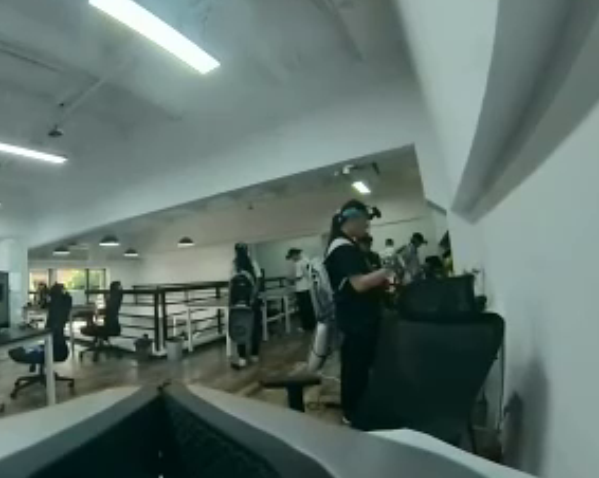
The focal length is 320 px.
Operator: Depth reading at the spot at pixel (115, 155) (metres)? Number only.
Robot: 3.96
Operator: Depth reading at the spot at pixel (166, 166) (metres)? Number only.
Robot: 3.69
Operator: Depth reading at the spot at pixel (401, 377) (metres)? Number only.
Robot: 1.16
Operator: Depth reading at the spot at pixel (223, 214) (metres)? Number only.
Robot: 4.66
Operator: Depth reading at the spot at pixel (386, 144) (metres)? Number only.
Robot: 2.86
